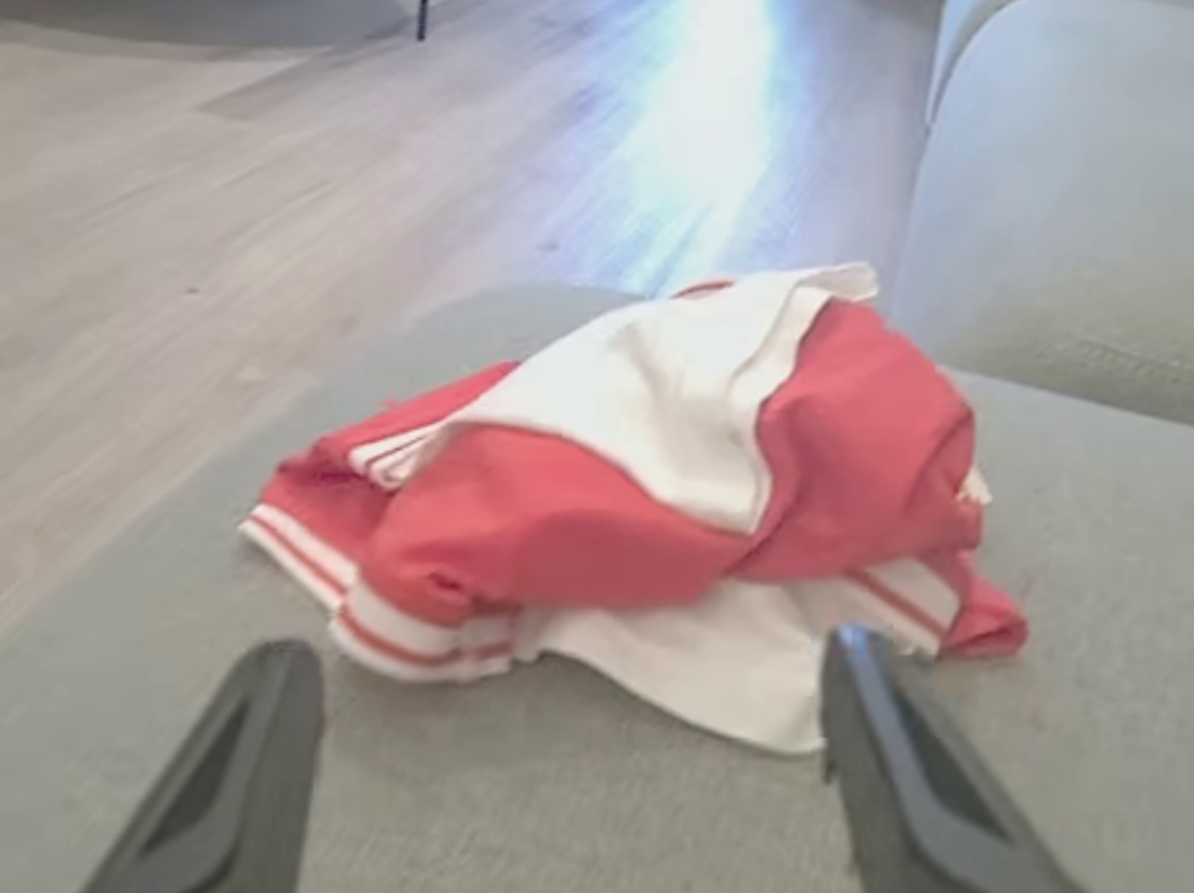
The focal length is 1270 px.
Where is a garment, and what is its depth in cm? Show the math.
Pixel: (664, 498)
Opposite edges: (381, 674), (971, 416)
Apparent size = √((971 − 381)² + (674 − 416)²) = 644 px
Actual size ≈ 15.1 cm
Distance = focal length × actual size / apparent size = 1270 × 15.1 / 644 = 29.8 cm
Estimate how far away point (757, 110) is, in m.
2.21
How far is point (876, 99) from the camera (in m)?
2.40
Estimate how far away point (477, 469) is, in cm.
30.6
